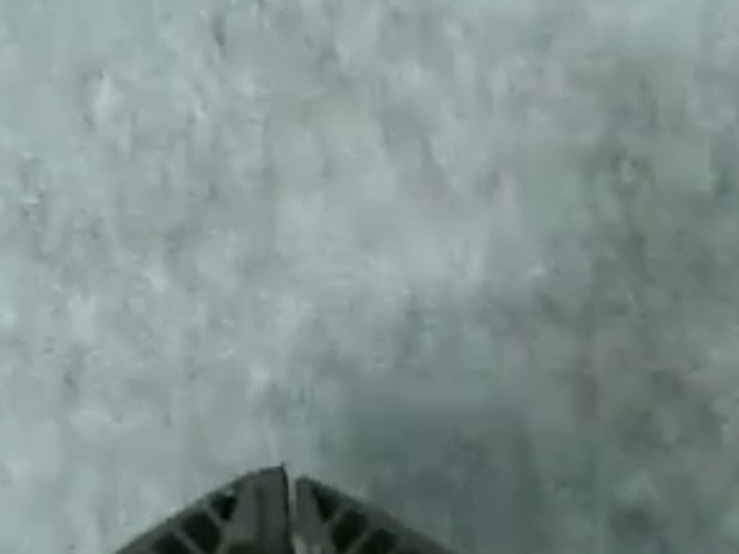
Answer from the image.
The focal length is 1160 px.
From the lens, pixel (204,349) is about 18 cm away.
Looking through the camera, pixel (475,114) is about 20 cm away.
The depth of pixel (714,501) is 17 cm.
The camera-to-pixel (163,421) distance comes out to 18 cm.
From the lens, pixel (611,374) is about 18 cm away.
